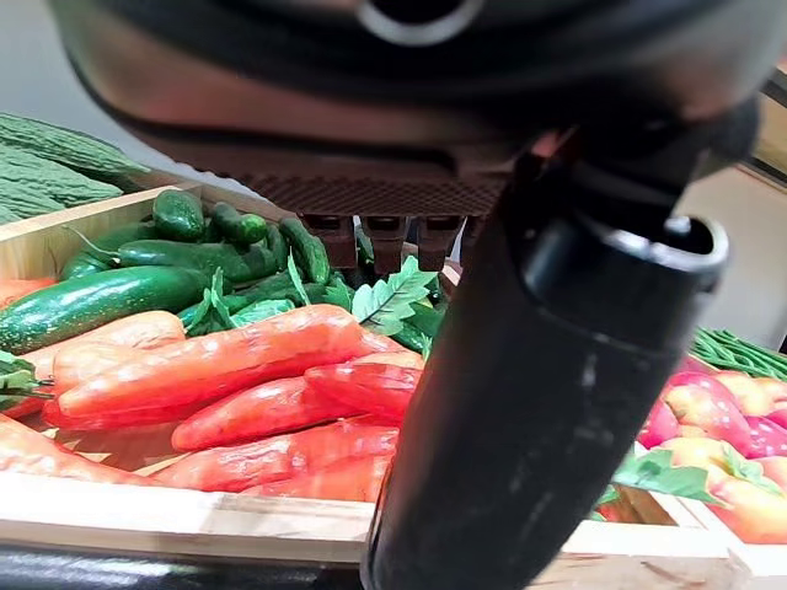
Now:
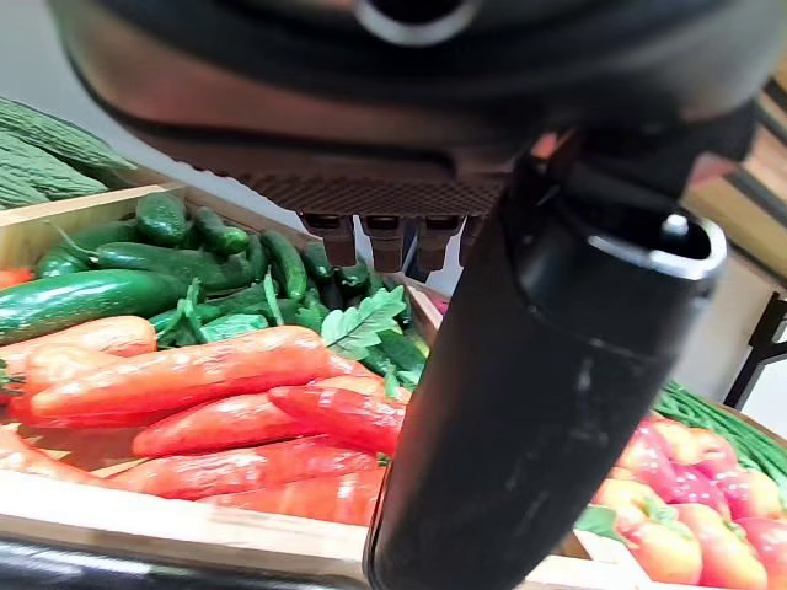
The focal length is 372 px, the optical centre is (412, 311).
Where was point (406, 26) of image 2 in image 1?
on the gripper
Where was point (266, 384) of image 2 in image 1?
[301, 365]
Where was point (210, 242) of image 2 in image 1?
[230, 234]
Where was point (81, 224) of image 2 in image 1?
[100, 227]
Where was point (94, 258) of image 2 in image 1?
[116, 259]
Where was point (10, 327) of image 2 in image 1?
[37, 332]
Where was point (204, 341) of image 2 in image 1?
[233, 328]
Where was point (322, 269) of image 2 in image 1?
hidden
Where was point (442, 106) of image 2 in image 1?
on the gripper
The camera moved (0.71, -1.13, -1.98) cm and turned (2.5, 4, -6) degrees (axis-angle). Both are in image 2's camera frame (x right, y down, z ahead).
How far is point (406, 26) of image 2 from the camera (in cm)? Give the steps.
Match in image 1: it moves with the camera, so can't triangulate
Depth by eye ≈ 4.0 cm
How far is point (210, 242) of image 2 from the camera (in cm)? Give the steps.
Match in image 1: (230, 234)
Lens distortion: small
Without the rotation = (230, 234) rotated by (-2.5, -4, 6) degrees = (207, 228)
Disparity in y = 228 - 242 = -14 px
Pixels from centre = 228 - 311 = -83 px
Depth = (focal length * move down - pixels from centre * move ahead) / disparity = (372 * (-1.13) - (-83) * (-1.98)) / (-14) = (-420.36 - 164.34) / (-14) = -584.7 / (-14) = 41.8 cm
